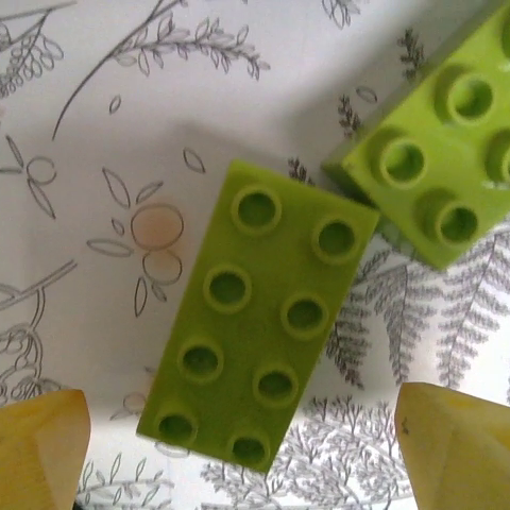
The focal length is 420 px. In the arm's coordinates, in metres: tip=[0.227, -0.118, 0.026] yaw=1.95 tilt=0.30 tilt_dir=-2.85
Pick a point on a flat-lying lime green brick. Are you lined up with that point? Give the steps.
Flat-lying lime green brick: at (257, 361)
Where the gripper would land: (242, 407)
Gap right in the picture ≈ 0.003 m
Gap up in the picture ≈ 0.013 m
Picture right, in the arm's axes = (cos(yaw), sin(yaw)) = (cos(1.95), sin(1.95)) = (-0.370, 0.929)
Picture up, in the arm's axes = (-sin(yaw), cos(yaw)) = (-0.929, -0.370)
Move = gap right * picture right + gap up * picture up = 0.003 * (-0.370, 0.929) + 0.013 * (-0.929, -0.370) = (-0.013, -0.002) m
New position = tip + move = (0.227, -0.118) + (-0.013, -0.002) = (0.214, -0.120) m
Length of the move = sqrt((-0.013)^2 + (-0.002)^2) = 0.013 m
Lined up (within 0.02 m)? 0.013 < 0.02, so yes
